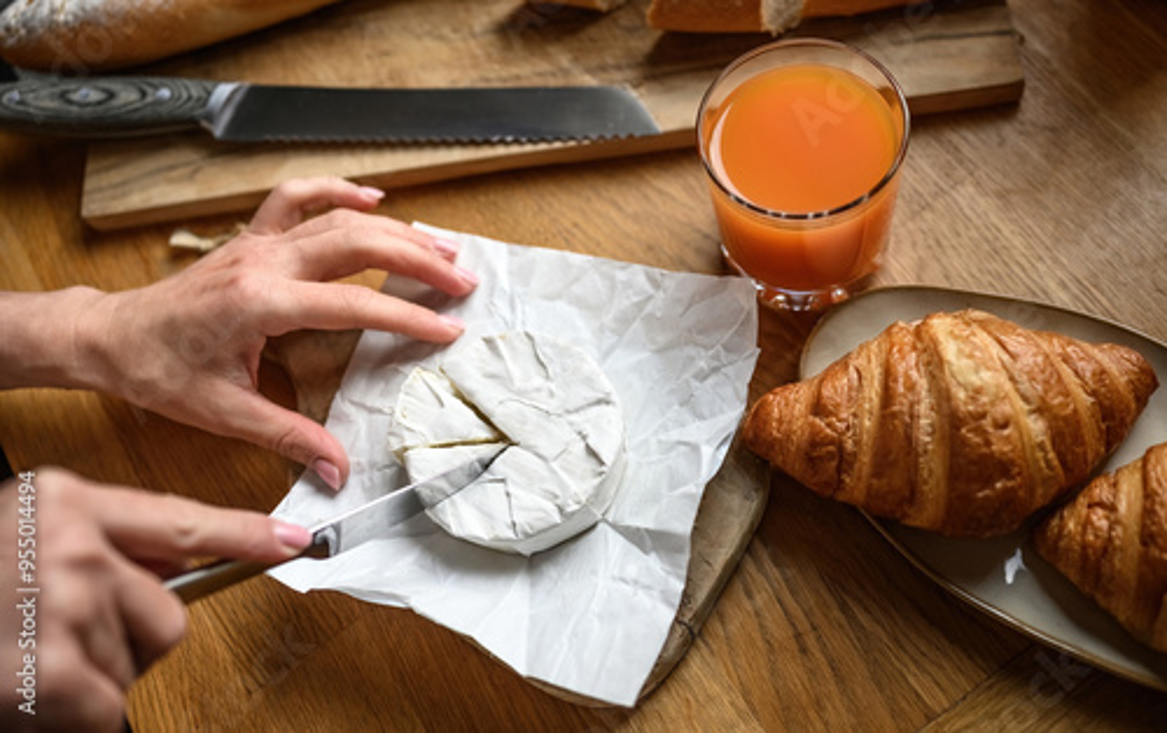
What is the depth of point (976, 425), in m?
0.494
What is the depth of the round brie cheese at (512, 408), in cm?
53.2
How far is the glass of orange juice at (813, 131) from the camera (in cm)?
55.0
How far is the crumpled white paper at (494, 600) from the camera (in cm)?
54.1
